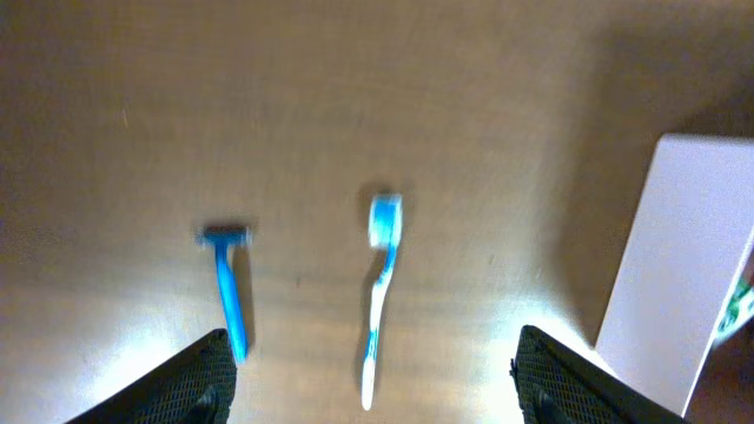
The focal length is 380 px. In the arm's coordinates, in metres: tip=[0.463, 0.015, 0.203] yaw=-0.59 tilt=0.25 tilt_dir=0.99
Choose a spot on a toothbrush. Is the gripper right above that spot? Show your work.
Toothbrush: at (385, 212)
Spot straight below the gripper: (378, 201)
Error right in the image ≈ 0.006 m
Error up in the image ≈ -0.008 m
Image right, in the arm's axes = (cos(yaw), sin(yaw)) = (cos(-0.59), sin(-0.59)) = (0.831, -0.556)
Image up, in the arm's axes = (-sin(yaw), cos(yaw)) = (0.556, 0.831)
Move = error right × image right + error up × image up = 0.006 × (0.831, -0.556) + (-0.008) × (0.556, 0.831) = (0.001, -0.010) m
New position = tip + move = (0.463, 0.015) + (0.001, -0.010) = (0.464, 0.005) m
Distance to move = √(0.001² + (-0.010)²) = 0.010 m
Lined up (within 0.02 m)? 0.010 < 0.02, so yes
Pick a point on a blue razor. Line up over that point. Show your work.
Blue razor: at (226, 237)
Spot straight below the gripper: (378, 201)
Error right in the image ≈ -0.120 m
Error up in the image ≈ -0.031 m
Image right, in the arm's axes = (cos(yaw), sin(yaw)) = (cos(-0.59), sin(-0.59)) = (0.831, -0.556)
Image up, in the arm's axes = (-sin(yaw), cos(yaw)) = (0.556, 0.831)
Move = error right × image right + error up × image up = -0.120 × (0.831, -0.556) + (-0.031) × (0.556, 0.831) = (-0.117, 0.041) m
New position = tip + move = (0.463, 0.015) + (-0.117, 0.041) = (0.346, 0.056) m
Distance to move = √((-0.117)² + 0.041²) = 0.124 m
Lined up before moving (within 0.02 m)? 0.124 ≥ 0.02, so no
